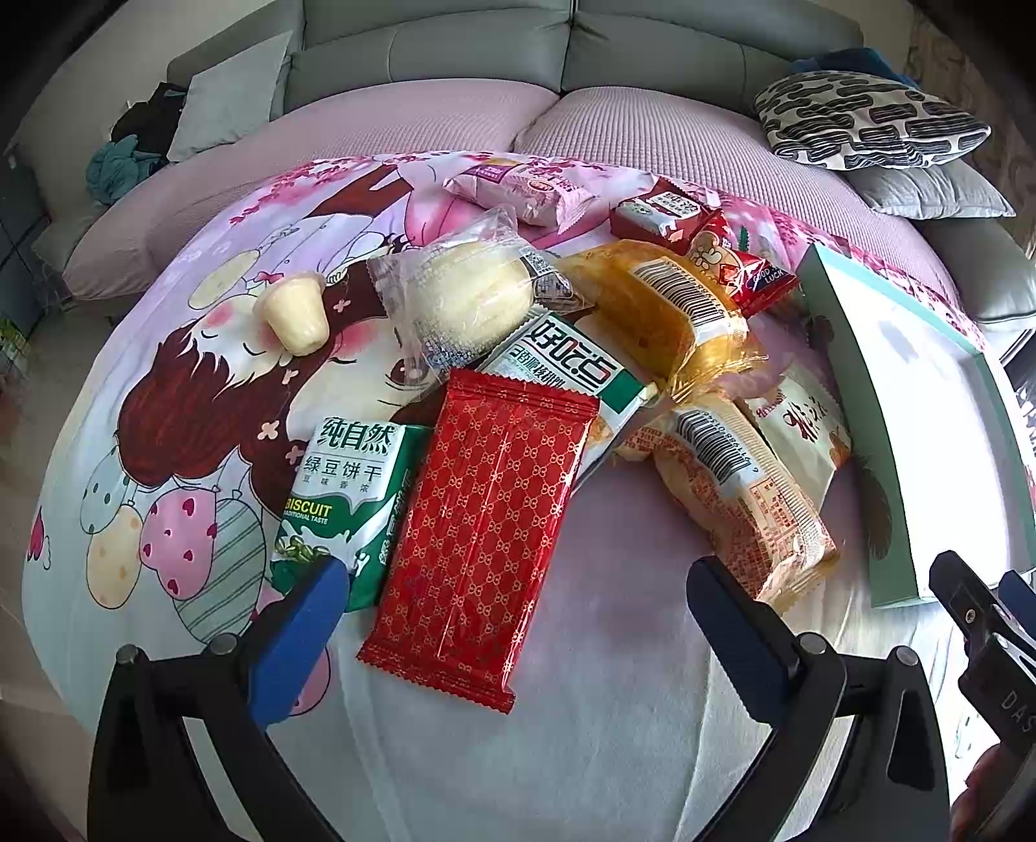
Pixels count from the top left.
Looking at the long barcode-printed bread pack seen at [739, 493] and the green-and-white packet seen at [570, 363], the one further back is the green-and-white packet.
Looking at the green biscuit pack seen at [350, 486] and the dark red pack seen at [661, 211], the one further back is the dark red pack.
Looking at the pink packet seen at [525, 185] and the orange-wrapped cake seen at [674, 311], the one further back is the pink packet.
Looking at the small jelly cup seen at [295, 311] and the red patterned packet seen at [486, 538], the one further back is the small jelly cup.
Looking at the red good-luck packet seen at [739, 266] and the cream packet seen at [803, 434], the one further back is the red good-luck packet.
